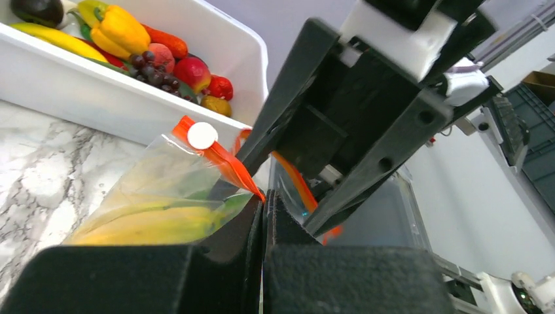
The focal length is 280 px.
**is the spot at column 232, row 241 closer than 17 cm to the camera
Answer yes or no.**
Yes

**is the spot at column 533, row 95 closer than 400 cm to the camera
Answer yes or no.**
Yes

**is the spot at column 182, row 84 closer than 83 cm to the camera
Answer yes or no.**
Yes

**is the spot at column 396, row 29 closer than 30 cm to the camera
Answer yes or no.**
Yes

**is the spot at column 438, row 15 closer than 9 cm to the camera
Answer yes or no.**
No

